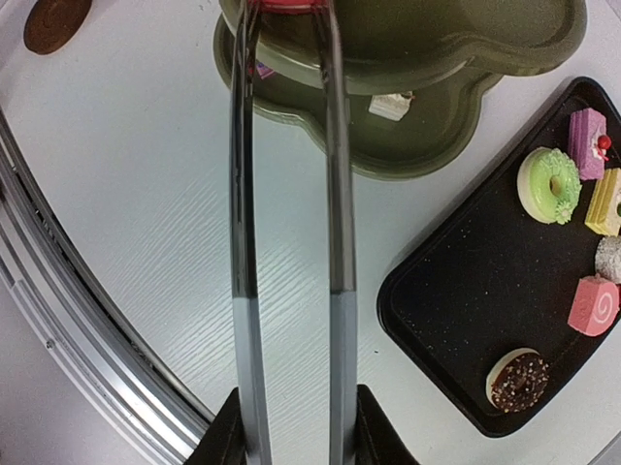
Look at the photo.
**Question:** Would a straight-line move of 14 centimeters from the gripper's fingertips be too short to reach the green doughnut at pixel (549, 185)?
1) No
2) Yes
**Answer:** 2) Yes

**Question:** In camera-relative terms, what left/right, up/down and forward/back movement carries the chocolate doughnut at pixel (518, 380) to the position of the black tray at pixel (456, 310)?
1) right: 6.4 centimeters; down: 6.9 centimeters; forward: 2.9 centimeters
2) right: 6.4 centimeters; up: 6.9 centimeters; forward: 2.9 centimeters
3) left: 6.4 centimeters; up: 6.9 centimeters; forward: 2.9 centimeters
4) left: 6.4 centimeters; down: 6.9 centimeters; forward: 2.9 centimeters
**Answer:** 3) left: 6.4 centimeters; up: 6.9 centimeters; forward: 2.9 centimeters

